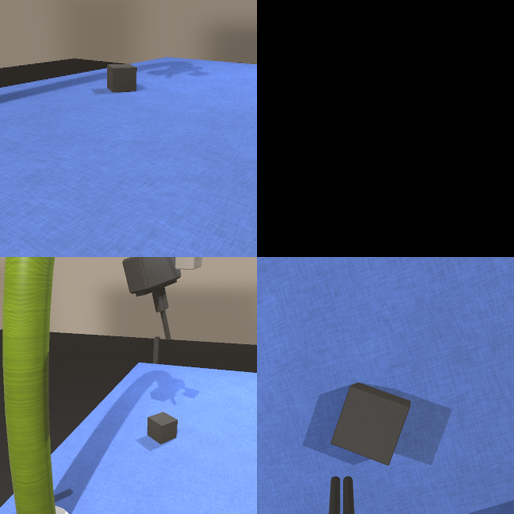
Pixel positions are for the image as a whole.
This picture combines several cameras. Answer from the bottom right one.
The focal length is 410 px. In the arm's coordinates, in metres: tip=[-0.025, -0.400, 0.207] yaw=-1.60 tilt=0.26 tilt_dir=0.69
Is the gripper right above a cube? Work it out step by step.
Cube: pixel (370, 422)
Where the gripper would land: (384, 414)
Gap right in the image ≈ -0.010 m
Gap up in the image ≈ -0.007 m
Image right, in the arm's axes = (cos(yaw), sin(yaw)) = (cos(-1.60), sin(-1.60)) = (-0.029, -1.000)
Image up, in the arm's axes = (-sin(yaw), cos(yaw)) = (1.000, -0.029)
Move = gap right × image right + gap up × image up = -0.010 × (-0.029, -1.000) + (-0.007) × (1.000, -0.029) = (-0.007, 0.010) m
New position = tip + move = (-0.025, -0.400) + (-0.007, 0.010) = (-0.032, -0.390) m
Distance to move = √((-0.007)² + 0.010²) = 0.012 m
Lined up (within 0.02 m)? 0.012 < 0.02, so yes
